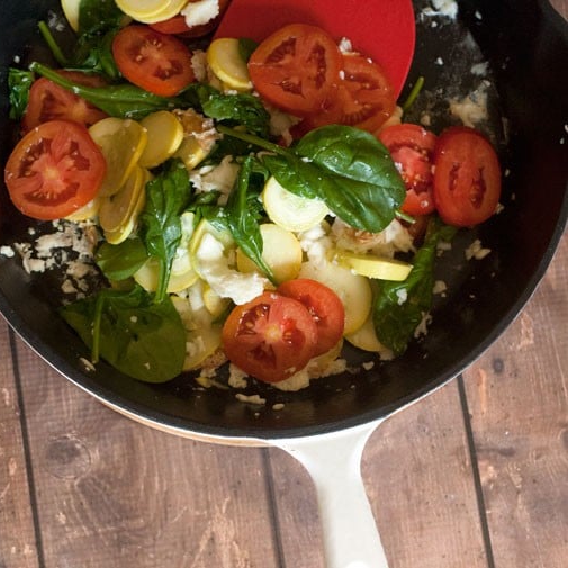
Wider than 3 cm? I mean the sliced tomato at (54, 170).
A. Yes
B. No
A. Yes
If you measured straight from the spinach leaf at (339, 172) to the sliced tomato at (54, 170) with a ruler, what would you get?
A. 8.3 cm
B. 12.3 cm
B. 12.3 cm
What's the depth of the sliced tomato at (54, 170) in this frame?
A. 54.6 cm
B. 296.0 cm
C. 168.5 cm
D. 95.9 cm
A. 54.6 cm
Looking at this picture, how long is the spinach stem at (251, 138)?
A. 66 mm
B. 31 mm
B. 31 mm
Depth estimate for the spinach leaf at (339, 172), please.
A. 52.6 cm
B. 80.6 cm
A. 52.6 cm
